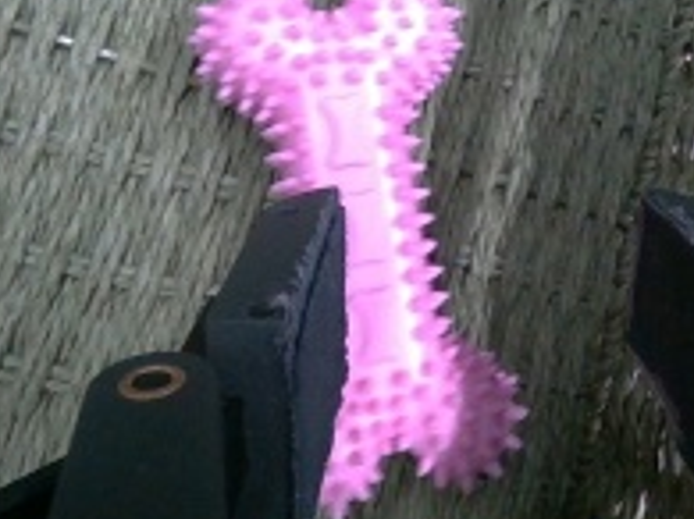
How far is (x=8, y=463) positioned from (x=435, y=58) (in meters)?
0.131

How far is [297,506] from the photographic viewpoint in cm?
8.2

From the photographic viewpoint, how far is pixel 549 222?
19.3cm

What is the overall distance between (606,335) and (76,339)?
12.8 centimetres

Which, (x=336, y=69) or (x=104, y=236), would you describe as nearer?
(x=336, y=69)

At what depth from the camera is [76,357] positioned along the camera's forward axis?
0.607 feet

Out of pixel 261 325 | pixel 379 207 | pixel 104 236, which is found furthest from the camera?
pixel 104 236

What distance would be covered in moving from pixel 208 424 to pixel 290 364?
0.045ft

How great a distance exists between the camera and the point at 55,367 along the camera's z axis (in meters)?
0.185

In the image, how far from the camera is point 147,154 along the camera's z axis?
187 mm

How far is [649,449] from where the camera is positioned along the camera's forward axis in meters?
0.160

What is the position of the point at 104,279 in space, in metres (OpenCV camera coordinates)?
(-0.055, 0.004, 0.185)

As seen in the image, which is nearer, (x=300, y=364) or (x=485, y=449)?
(x=300, y=364)

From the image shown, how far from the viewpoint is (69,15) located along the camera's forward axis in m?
0.185

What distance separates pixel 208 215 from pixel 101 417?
4.85 inches

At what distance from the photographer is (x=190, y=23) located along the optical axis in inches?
7.33

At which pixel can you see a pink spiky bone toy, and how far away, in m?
(357,133), 0.162 m

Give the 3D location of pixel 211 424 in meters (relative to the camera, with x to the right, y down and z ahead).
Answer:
(-0.011, 0.013, 0.066)
